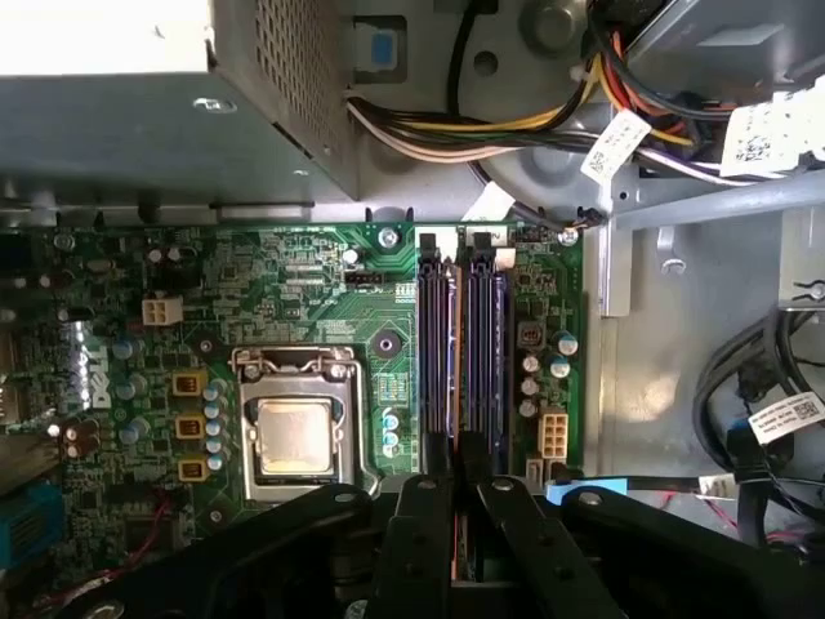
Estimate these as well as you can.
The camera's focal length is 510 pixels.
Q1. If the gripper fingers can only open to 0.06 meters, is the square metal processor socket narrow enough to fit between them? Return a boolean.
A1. True

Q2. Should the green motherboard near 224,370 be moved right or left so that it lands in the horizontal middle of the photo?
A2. right

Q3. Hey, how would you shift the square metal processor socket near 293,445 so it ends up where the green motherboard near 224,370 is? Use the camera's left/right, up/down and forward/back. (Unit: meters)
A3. left 0.029; up 0.031; forward 0.000

